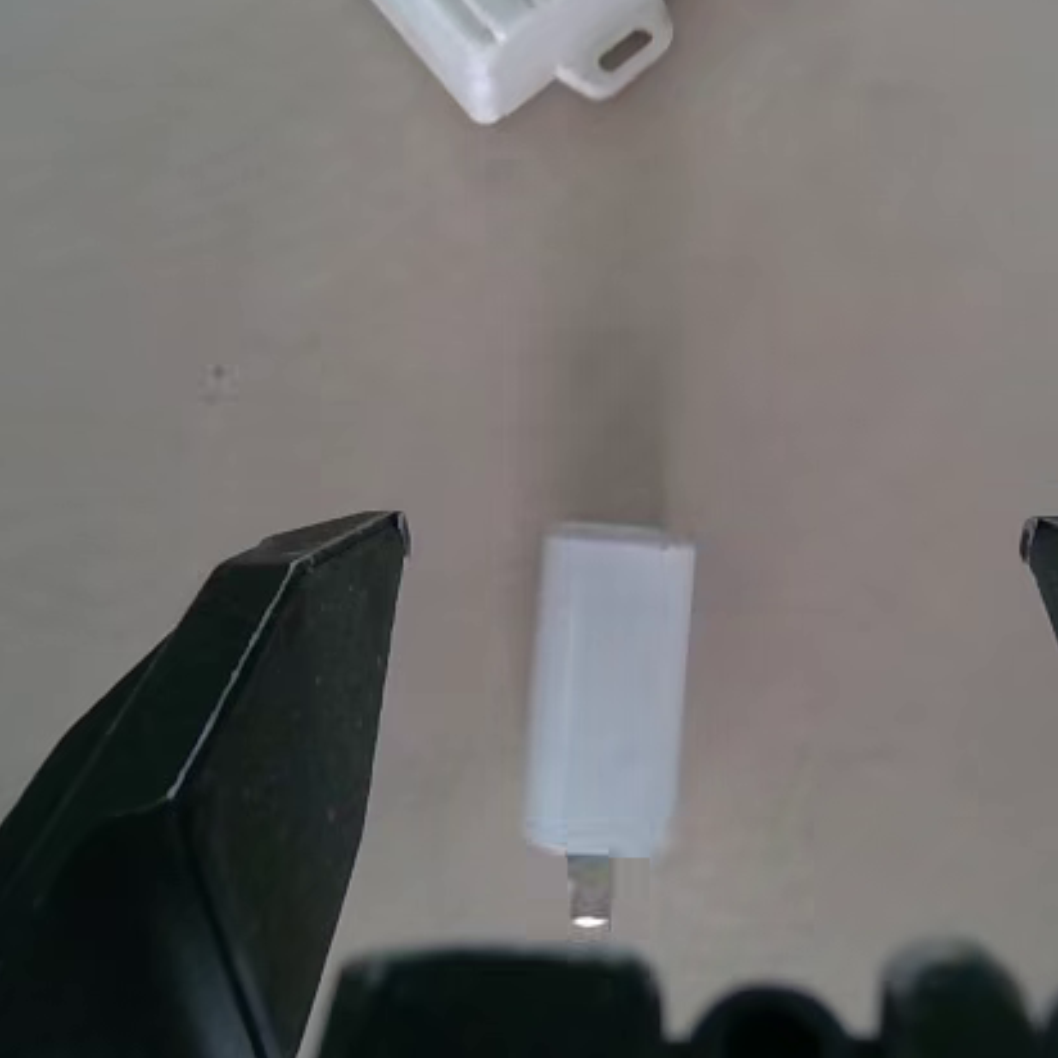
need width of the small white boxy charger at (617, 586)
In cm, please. 2.3 cm
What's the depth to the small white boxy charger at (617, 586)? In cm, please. 15.5 cm
